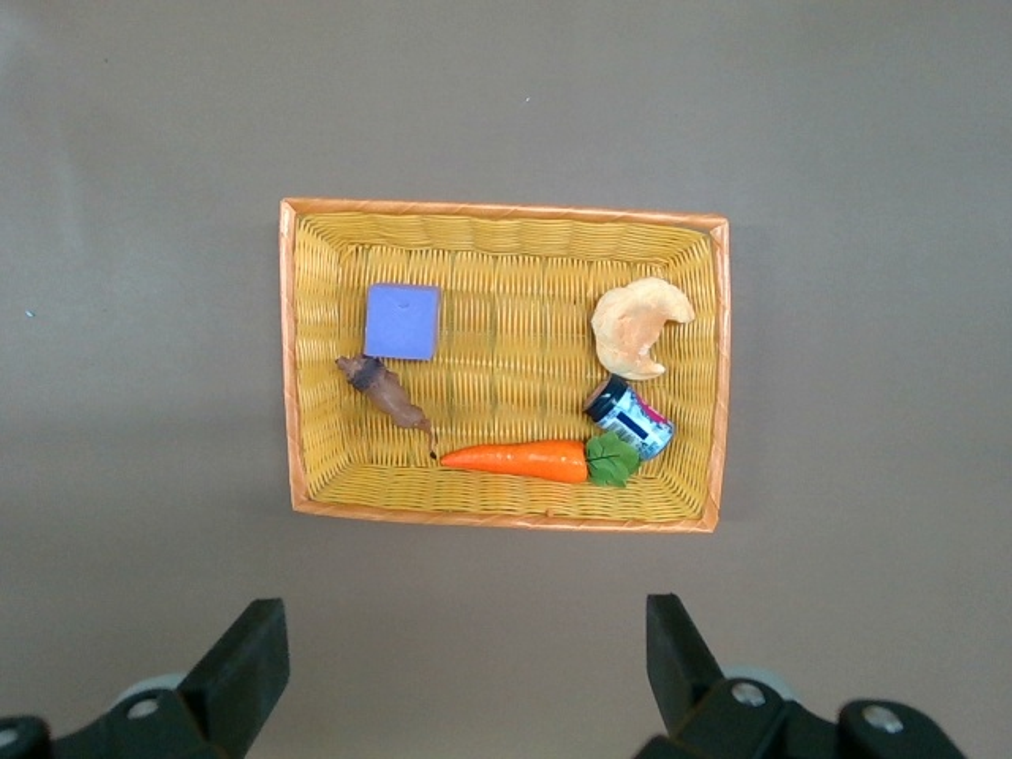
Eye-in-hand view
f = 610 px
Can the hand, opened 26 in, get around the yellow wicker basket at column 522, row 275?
yes

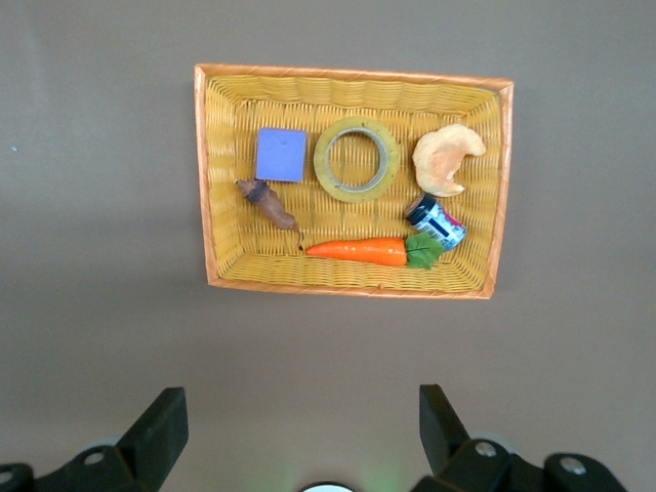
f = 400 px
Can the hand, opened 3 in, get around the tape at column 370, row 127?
no

